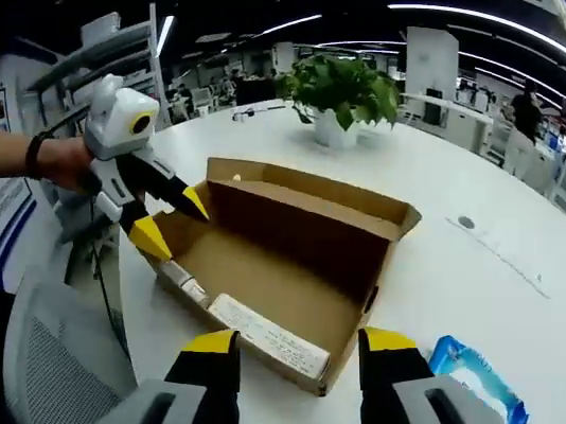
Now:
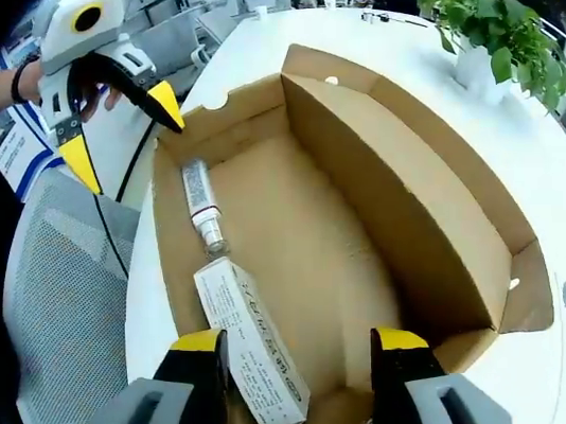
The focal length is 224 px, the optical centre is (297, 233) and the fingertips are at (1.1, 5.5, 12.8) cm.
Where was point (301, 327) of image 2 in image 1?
[291, 322]
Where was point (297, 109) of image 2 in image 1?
[224, 204]
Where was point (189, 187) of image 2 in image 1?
[169, 270]
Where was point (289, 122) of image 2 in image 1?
[218, 217]
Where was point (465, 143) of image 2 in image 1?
[345, 184]
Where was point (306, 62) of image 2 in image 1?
[220, 168]
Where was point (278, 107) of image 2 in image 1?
[209, 207]
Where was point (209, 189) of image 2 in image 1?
[183, 269]
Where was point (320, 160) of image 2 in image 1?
[250, 234]
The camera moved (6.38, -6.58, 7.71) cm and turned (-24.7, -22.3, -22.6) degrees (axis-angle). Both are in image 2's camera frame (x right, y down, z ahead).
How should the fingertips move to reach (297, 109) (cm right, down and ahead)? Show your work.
Same point in image 1: (224, 204)
Lens distortion: too large to triangulate
Estimated depth ≈ 21.2 cm
Right of the camera ≈ -0.1 cm
Down from the camera ≈ -13.2 cm
Offset = (right, down, depth) − fingertips = (-0.1, -13.2, 21.2) − (1.1, 5.5, 12.8) = (-1.2, -18.7, 8.4) cm
If I closed now, would that point be between the fingertips? no
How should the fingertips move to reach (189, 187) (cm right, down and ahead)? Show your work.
Same point in image 1: (169, 270)
Lens distortion: too large to triangulate
Estimated depth ≈ 21.6 cm
Right of the camera ≈ -11.6 cm
Down from the camera ≈ -5.0 cm
Offset = (right, down, depth) − fingertips = (-11.6, -5.0, 21.6) − (1.1, 5.5, 12.8) = (-12.7, -10.5, 8.8) cm
If I closed now, would that point be between the fingertips? no
